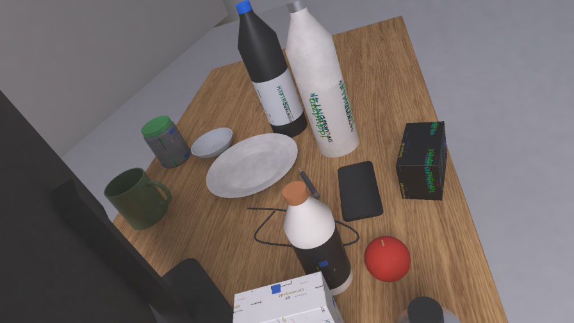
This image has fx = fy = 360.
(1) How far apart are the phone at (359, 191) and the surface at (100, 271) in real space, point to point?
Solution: Somewhere around 0.42m.
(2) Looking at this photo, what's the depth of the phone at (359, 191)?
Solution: I'd estimate 0.65m.
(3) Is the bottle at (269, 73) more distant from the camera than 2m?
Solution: no
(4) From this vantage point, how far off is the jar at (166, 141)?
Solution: The depth is 0.90m.
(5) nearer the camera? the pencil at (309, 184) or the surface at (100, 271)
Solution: the surface at (100, 271)
